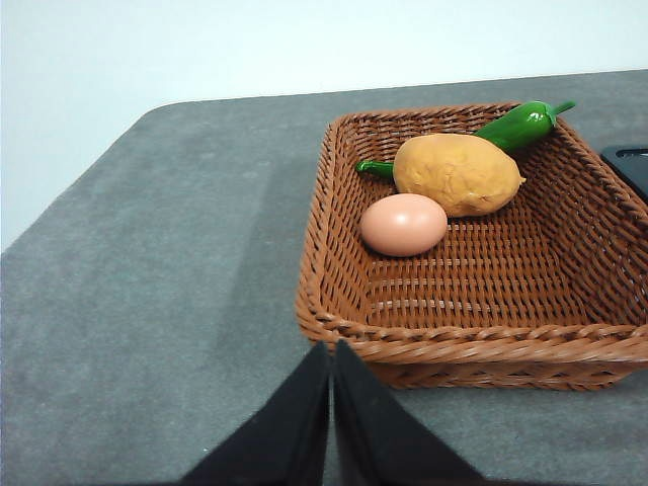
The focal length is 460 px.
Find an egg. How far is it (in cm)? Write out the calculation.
Position in the image: (403, 224)
Edges: (359, 225), (447, 225)
Span in pixels = 447 - 359 = 88 px
Physical span ~ 5.9 cm
Distance = focal length * physical span / span in pixels = 460 * 5.9 / 88 = 30.8 cm
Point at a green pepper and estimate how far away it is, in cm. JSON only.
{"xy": [516, 123], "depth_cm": 36.7}
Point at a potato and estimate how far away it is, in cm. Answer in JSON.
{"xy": [457, 174], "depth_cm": 32.4}
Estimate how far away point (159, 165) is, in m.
0.511
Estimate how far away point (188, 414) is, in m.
0.244
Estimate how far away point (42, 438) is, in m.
0.237
